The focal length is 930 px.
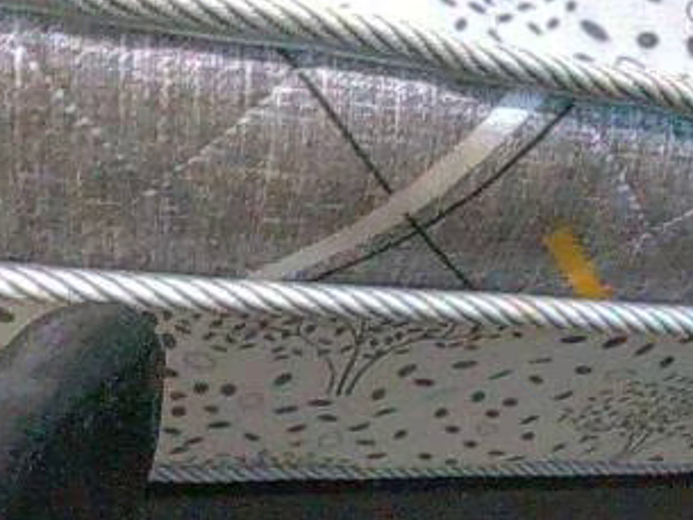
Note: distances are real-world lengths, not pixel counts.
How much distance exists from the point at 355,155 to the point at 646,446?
0.726 ft

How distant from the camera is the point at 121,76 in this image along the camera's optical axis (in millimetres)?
189

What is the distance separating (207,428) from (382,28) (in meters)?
0.161

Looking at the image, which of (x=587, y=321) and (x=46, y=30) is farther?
(x=587, y=321)

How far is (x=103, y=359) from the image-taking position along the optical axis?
0.084m

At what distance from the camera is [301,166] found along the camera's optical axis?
0.206 meters

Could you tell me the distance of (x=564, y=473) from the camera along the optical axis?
0.381 m

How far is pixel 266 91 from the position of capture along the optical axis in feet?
0.644

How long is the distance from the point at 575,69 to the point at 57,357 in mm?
160

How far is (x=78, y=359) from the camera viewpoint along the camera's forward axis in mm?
82

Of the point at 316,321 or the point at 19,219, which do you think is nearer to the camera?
the point at 19,219

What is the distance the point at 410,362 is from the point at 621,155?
0.092 m

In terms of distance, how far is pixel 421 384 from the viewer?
0.294 m

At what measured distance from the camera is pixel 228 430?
1.023 ft

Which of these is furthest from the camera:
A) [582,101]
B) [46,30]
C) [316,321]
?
[316,321]

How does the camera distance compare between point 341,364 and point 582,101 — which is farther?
point 341,364

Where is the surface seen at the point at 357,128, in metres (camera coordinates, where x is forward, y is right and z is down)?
(0.204, 0.003, -0.029)

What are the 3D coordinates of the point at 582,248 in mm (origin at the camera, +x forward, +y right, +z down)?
(240, 62, -3)

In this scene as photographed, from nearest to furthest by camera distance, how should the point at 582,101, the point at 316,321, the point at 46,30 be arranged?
the point at 46,30
the point at 582,101
the point at 316,321

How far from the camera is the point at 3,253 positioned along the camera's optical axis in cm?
20.9

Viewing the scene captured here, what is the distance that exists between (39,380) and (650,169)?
18.4 cm

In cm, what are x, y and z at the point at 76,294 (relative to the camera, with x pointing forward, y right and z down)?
(21.3, -6.1, 0.8)

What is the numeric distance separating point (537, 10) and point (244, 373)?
0.434ft
